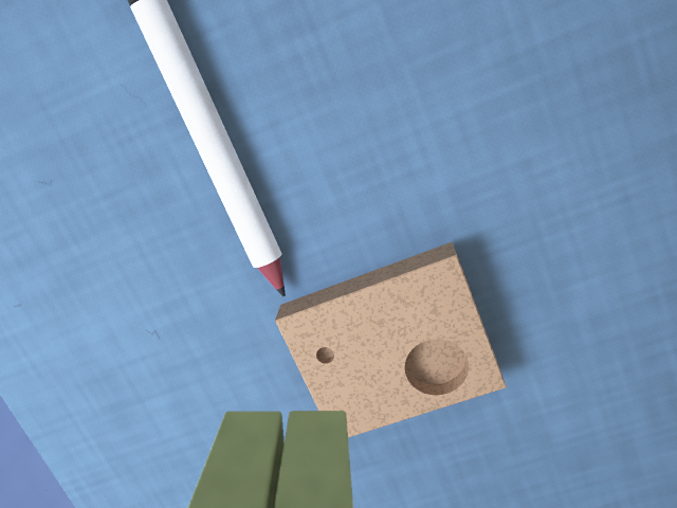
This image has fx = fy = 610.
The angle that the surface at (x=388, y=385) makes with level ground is 0 degrees.
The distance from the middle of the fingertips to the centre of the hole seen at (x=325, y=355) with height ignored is 7 centimeters.
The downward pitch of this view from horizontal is 70 degrees.
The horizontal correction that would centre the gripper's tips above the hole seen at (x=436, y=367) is 8 centimeters.
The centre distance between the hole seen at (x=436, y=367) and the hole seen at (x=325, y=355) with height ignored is 5 centimeters.
